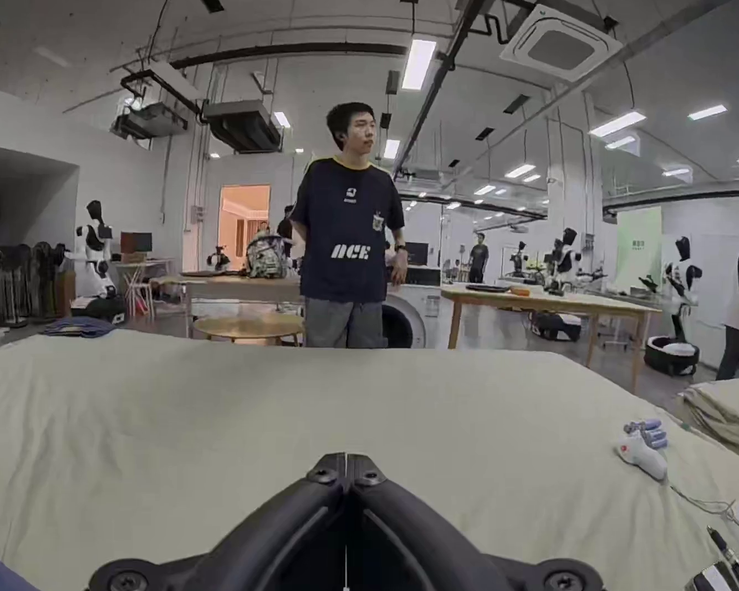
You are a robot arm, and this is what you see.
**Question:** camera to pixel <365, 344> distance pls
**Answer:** 1.33 m

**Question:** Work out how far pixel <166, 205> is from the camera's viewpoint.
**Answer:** 5.23 m

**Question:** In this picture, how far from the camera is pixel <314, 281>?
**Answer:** 1.31 m

